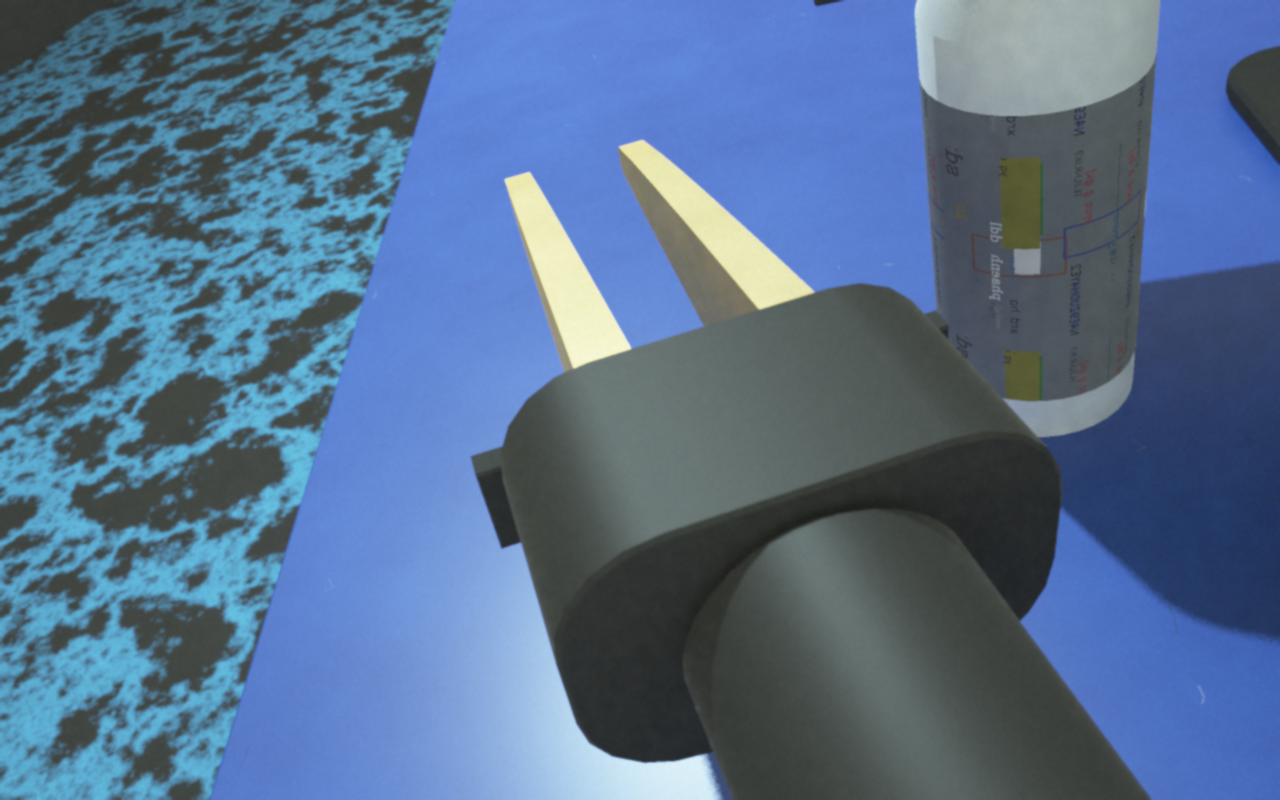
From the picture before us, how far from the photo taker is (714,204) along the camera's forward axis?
239 mm

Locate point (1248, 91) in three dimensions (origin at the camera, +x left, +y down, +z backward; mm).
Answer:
(-245, -124, -443)

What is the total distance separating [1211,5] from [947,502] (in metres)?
0.48

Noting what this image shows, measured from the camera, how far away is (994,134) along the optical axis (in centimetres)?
28.1

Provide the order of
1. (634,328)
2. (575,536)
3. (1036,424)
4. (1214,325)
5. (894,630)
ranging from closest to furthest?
(894,630) < (575,536) < (1036,424) < (1214,325) < (634,328)

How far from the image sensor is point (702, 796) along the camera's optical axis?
277 millimetres

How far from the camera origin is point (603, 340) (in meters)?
0.20

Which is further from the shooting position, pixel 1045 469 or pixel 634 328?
pixel 634 328

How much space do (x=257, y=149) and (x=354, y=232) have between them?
58.9cm

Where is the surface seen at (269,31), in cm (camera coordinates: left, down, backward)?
(106.0, -105.4, -314.9)

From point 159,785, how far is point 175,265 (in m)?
1.24

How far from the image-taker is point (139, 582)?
1473mm

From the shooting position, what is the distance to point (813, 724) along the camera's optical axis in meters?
0.13

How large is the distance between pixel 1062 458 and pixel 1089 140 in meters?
0.10

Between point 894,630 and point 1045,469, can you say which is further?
point 1045,469

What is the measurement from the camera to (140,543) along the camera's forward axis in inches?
60.42

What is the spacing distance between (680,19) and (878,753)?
23.73 inches

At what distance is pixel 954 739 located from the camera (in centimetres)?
12.1

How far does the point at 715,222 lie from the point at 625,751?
0.363ft

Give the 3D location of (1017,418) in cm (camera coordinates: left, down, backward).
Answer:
(-5.6, 0.3, -16.3)

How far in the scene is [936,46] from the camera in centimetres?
27.9

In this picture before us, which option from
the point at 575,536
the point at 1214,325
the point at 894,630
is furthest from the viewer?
the point at 1214,325
